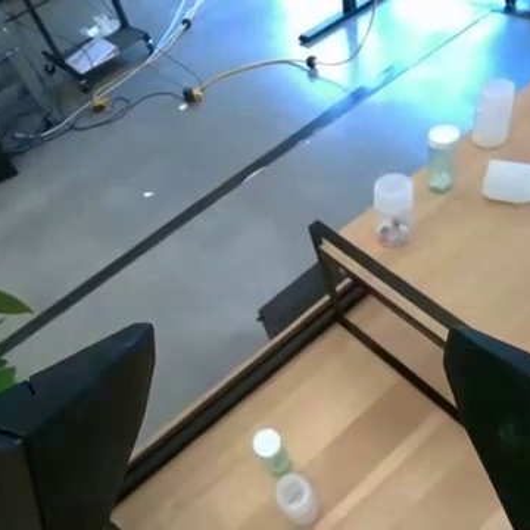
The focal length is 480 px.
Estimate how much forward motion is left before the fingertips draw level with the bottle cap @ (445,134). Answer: About 34.1 cm.
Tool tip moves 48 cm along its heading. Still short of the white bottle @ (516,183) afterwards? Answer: No.
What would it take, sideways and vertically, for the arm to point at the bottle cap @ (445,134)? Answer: Right by 15.5 cm, up by 2.4 cm.
